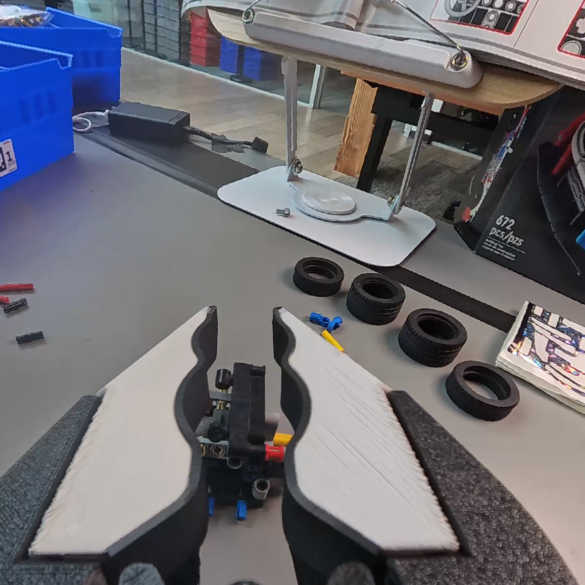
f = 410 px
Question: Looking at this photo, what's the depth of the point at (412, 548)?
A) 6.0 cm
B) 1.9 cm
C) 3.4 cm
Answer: A)

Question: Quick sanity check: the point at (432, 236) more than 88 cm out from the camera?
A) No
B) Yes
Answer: A)

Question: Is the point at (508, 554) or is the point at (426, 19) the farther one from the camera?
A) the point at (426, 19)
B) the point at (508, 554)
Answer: A)

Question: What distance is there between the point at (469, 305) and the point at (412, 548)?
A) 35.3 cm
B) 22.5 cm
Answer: A)

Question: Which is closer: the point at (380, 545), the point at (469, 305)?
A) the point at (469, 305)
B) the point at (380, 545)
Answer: B)

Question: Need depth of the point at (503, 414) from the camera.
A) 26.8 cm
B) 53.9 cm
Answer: A)

